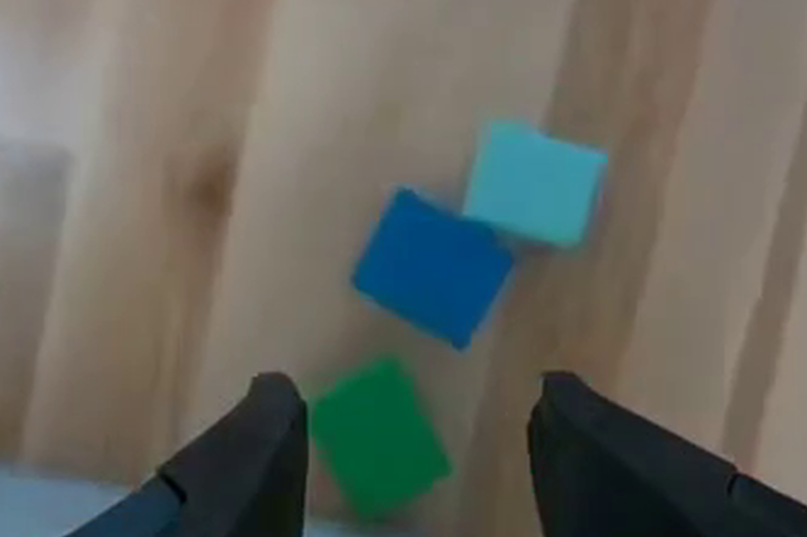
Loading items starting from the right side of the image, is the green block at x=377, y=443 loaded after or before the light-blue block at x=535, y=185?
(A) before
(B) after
B
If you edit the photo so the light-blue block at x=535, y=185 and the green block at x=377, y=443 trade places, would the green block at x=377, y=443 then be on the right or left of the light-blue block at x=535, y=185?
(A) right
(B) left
A
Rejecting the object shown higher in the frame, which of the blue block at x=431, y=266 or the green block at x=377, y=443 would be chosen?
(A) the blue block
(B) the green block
B
